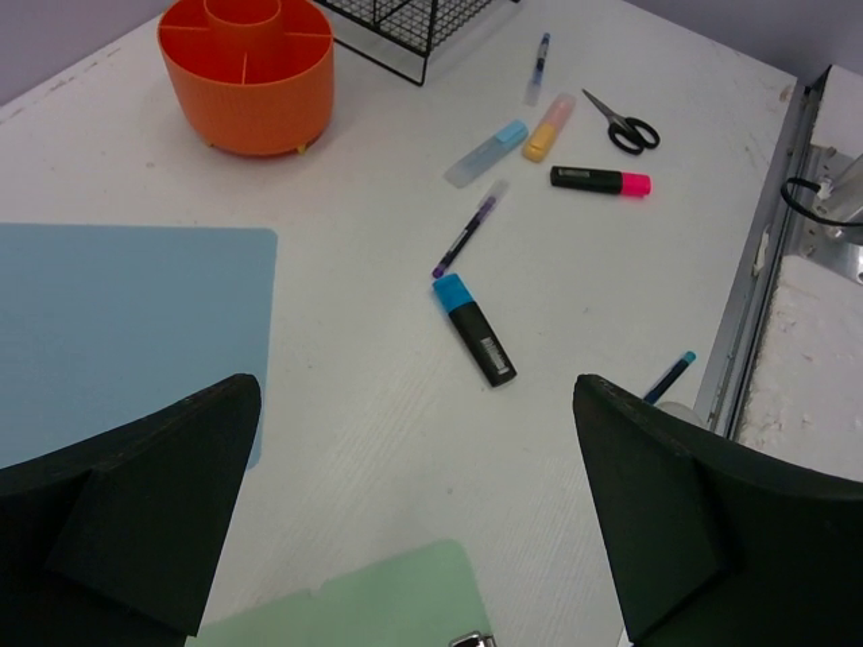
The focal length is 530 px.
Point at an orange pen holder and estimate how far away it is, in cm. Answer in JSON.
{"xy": [247, 61], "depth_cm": 44.7}
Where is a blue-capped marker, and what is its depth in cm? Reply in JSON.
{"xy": [468, 320], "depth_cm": 43.8}
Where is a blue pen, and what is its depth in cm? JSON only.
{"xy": [534, 84], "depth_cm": 62.8}
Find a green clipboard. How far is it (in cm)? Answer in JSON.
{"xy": [418, 599], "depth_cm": 34.6}
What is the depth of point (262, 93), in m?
0.43
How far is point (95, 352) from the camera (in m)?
0.40
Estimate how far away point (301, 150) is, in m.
0.52
